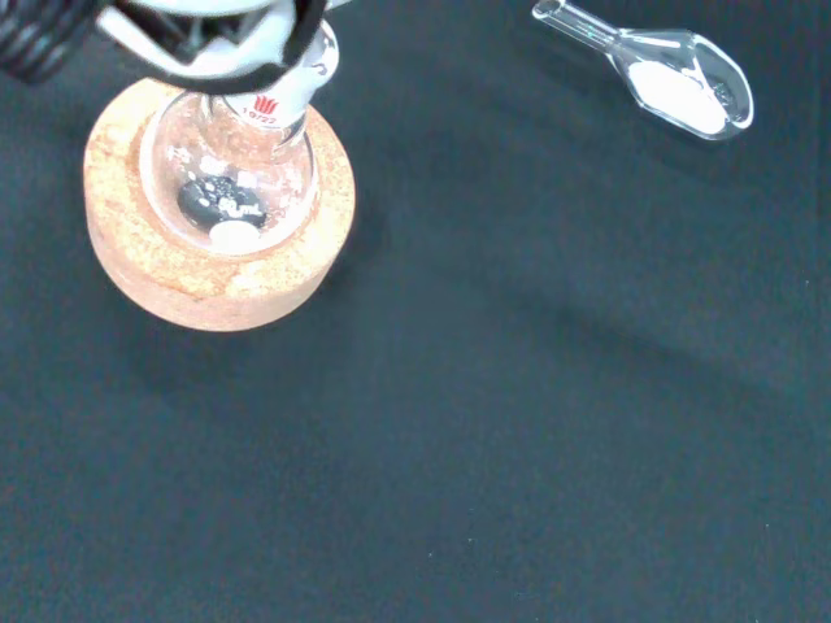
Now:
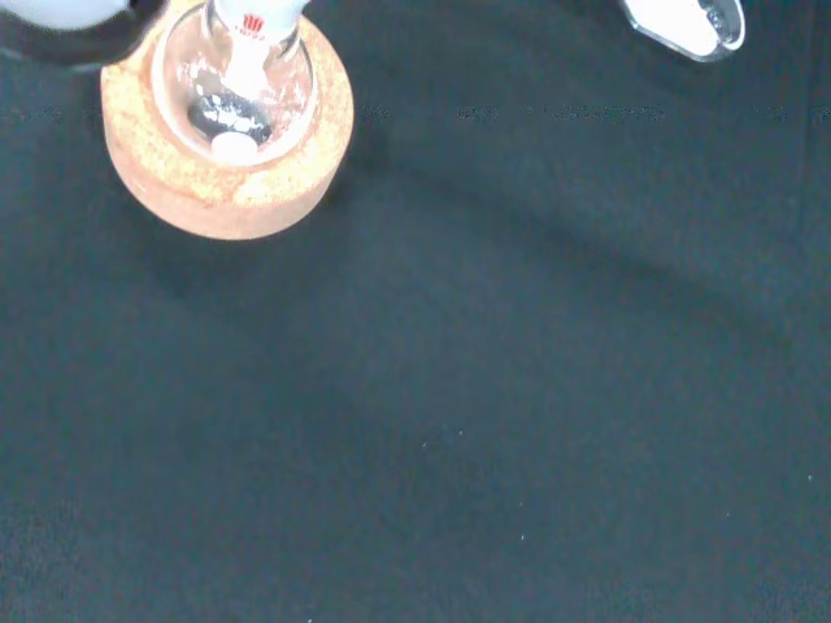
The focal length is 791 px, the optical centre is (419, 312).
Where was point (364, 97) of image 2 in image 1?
[365, 181]
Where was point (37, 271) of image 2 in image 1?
[8, 371]
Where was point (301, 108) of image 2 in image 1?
[300, 194]
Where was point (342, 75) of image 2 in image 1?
[343, 159]
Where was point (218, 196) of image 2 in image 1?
[209, 289]
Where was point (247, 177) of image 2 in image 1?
[241, 267]
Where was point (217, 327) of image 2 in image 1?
[205, 428]
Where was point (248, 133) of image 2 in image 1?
[242, 220]
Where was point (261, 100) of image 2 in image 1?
[258, 186]
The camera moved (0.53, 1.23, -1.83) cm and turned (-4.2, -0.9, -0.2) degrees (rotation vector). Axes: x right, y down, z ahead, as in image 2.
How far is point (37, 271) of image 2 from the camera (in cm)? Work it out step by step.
In image 1: (8, 371)
Lens distortion: small
Corrected for the turn = (8, 371) rotated by (4.2, 0.9, 0.2) degrees = (25, 311)
Shift in y = 311 - 271 = 40 px
Pixels from centre = 311 - 312 = -1 px
Depth = (focal length * move down - pixels from centre * move ahead) / shift = (791 * 1.23 - (-1) * (-1.83)) / 40 = (972.93 - 1.83) / 40 = 971.1 / 40 = 24.3 cm
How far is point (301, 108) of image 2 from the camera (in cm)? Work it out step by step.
In image 1: (300, 194)
Lens distortion: small
Corrected for the turn = (300, 194) rotated by (4.2, 0.9, 0.2) degrees = (312, 134)
Shift in y = 134 - 108 = 26 px
Pixels from centre = 134 - 312 = -178 px
Depth = (focal length * move down - pixels from centre * move ahead) / shift = (791 * 1.23 - (-178) * (-1.83)) / 26 = (972.93 - 325.74) / 26 = 647.19 / 26 = 24.9 cm
